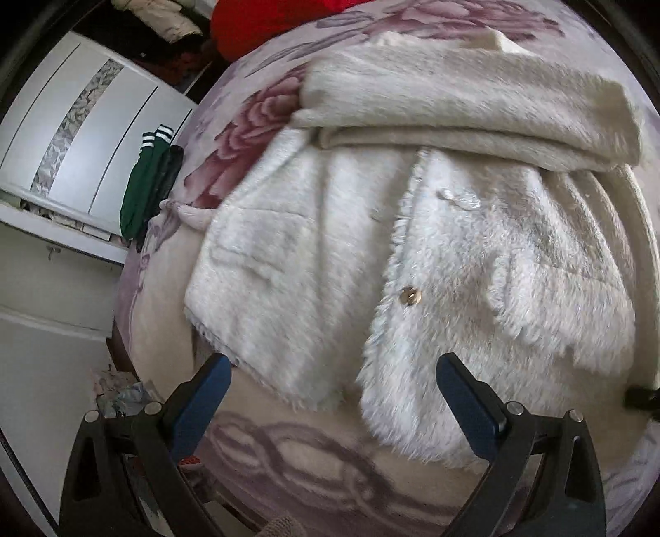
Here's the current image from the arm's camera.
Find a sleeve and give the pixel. 473,98
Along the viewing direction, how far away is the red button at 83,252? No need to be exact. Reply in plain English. There isn't a red button in this view.
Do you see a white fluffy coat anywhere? yep
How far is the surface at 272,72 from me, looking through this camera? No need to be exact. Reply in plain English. The distance between the camera and the surface at 272,72 comes out to 18 inches.
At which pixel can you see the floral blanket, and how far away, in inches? 314,454, 8 inches
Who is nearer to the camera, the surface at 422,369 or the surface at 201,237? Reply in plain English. In this photo, of the surface at 422,369 and the surface at 201,237, the one closer to the camera is the surface at 422,369.
